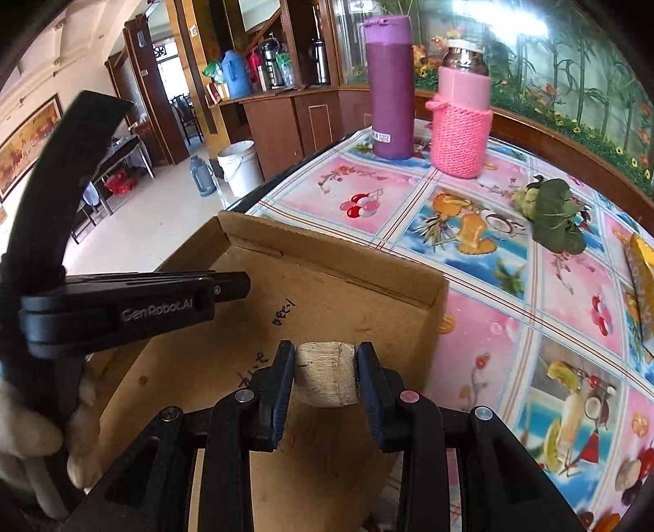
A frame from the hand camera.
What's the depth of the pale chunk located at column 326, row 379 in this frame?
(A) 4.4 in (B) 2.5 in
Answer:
(A) 4.4 in
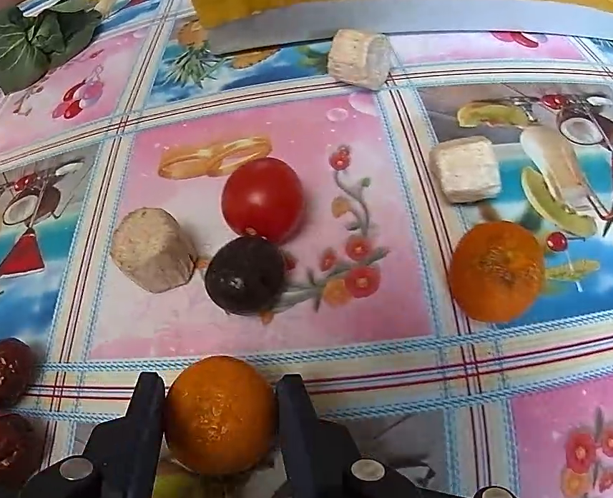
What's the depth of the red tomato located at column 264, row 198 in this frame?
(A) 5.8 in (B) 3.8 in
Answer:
(A) 5.8 in
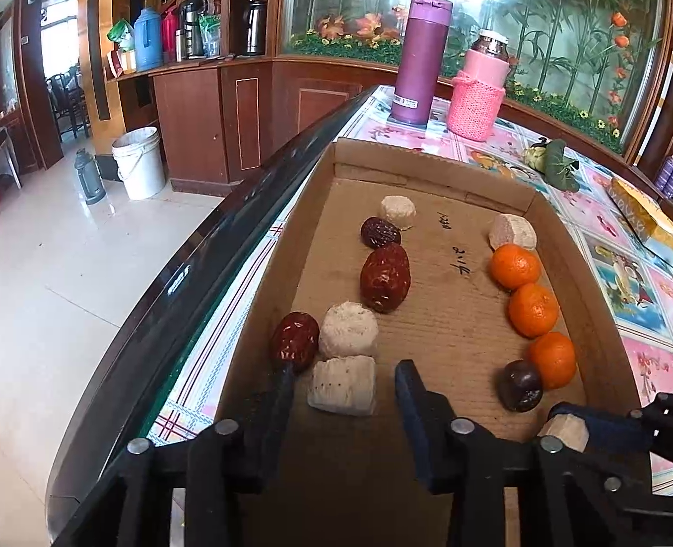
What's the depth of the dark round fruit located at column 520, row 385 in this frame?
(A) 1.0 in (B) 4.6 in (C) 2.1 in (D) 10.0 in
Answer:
(B) 4.6 in
